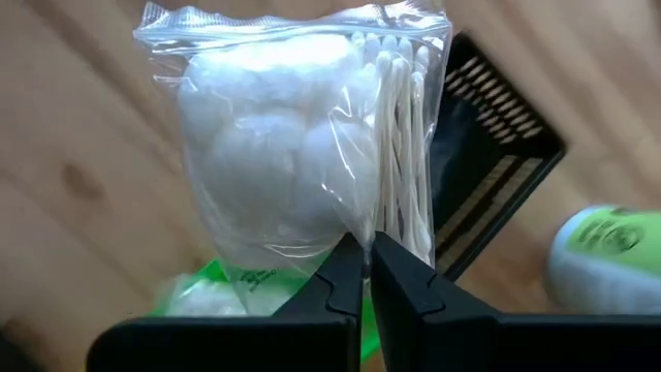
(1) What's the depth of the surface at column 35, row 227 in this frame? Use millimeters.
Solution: 236mm.
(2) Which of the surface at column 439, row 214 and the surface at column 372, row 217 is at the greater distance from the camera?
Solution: The surface at column 439, row 214.
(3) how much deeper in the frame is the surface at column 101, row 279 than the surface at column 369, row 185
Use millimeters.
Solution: 145mm.
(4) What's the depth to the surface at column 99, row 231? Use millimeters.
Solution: 242mm.
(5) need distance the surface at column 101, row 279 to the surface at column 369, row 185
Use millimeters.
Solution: 244mm.
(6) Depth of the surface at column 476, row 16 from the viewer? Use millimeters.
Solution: 273mm.
